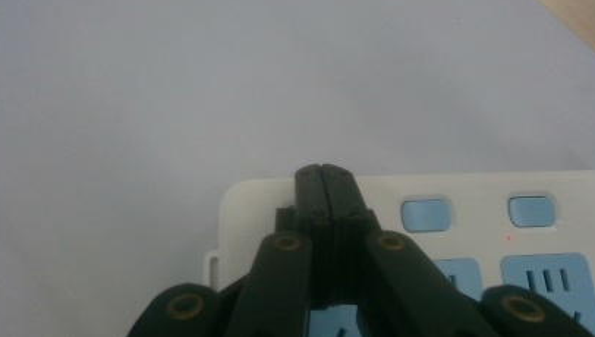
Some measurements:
* **farther one between the point at x=557, y=98 and the point at x=224, y=182:** The point at x=557, y=98.
* **true distance the point at x=246, y=242 to the point at x=257, y=139:** 0.06 m.
* **more remote of the point at x=166, y=138 and the point at x=408, y=220:** The point at x=166, y=138.
* **the point at x=246, y=242 or the point at x=257, y=139 farther away:** The point at x=257, y=139.
* **lens-to-point at x=255, y=65 distance:** 0.16 m.
* **dist the point at x=557, y=98 to the point at x=255, y=65:** 0.16 m.
